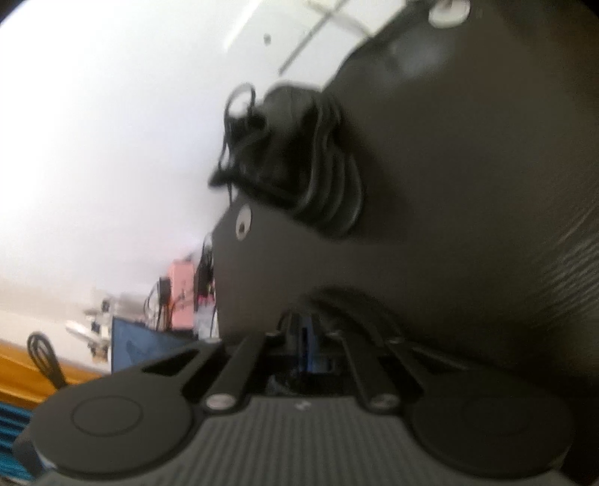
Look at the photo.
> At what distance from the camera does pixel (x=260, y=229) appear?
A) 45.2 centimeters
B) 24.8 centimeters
A) 45.2 centimeters
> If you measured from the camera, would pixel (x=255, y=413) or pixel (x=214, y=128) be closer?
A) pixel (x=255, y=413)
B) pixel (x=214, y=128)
A) pixel (x=255, y=413)
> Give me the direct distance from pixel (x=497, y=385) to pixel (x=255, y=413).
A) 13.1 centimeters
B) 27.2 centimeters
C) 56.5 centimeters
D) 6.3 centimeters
D) 6.3 centimeters
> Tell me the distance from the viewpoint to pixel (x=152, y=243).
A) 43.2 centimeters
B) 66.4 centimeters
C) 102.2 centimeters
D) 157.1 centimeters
B) 66.4 centimeters
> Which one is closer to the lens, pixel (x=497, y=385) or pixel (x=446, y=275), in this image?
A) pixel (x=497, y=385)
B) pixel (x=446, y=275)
A) pixel (x=497, y=385)
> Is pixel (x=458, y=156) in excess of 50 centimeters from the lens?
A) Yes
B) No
B) No
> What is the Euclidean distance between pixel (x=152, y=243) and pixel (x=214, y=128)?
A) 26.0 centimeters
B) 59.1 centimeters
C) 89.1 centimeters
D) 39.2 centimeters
D) 39.2 centimeters
